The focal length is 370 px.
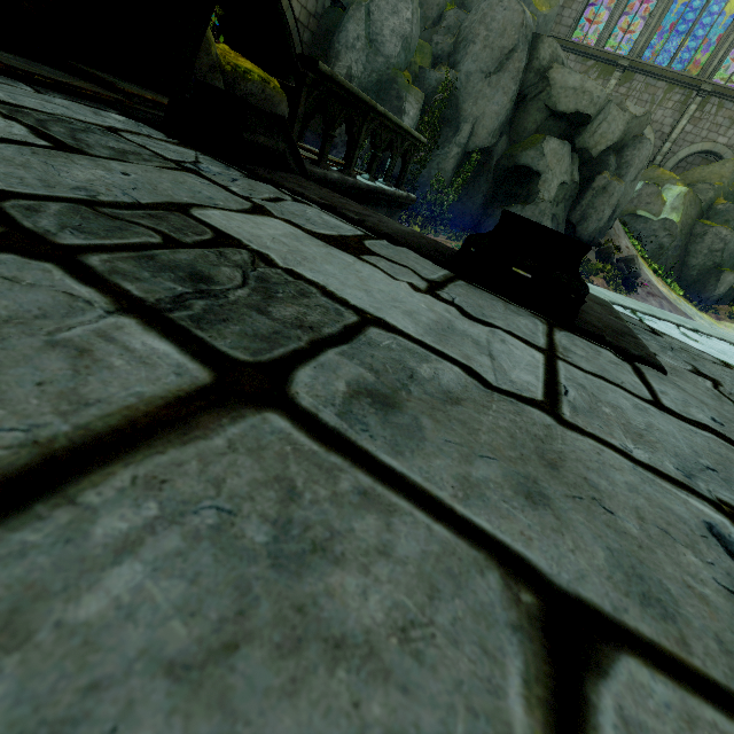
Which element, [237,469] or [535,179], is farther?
[535,179]

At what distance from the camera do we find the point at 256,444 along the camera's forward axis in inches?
20.2

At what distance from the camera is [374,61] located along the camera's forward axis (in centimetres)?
1333

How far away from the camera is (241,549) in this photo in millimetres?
386

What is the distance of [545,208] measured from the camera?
14.7 metres

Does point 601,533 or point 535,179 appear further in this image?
point 535,179

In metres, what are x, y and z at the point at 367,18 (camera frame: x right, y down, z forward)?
(0.02, -12.20, 12.86)

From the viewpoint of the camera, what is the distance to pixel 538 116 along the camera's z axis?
48.3 feet

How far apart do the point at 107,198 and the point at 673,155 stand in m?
33.1

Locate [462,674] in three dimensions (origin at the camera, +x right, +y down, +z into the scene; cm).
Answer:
(9, 30, 35)

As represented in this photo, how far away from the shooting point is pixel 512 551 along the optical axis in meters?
0.51

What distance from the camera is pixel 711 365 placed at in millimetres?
2641

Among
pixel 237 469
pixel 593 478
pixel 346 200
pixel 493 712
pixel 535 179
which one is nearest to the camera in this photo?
pixel 493 712

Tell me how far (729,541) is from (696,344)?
11.6ft

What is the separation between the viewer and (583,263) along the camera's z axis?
16.1 m

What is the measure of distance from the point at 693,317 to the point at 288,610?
2478 centimetres

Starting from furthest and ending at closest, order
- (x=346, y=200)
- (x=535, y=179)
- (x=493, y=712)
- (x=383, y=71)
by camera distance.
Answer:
1. (x=535, y=179)
2. (x=383, y=71)
3. (x=346, y=200)
4. (x=493, y=712)

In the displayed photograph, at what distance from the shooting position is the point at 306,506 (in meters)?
0.46

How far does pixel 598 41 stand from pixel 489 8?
53.5 feet

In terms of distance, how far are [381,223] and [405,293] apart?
49.5 inches

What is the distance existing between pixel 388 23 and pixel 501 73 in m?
4.67

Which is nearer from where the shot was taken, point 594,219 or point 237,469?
point 237,469

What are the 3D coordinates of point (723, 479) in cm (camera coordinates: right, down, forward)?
(101, 32, 104)
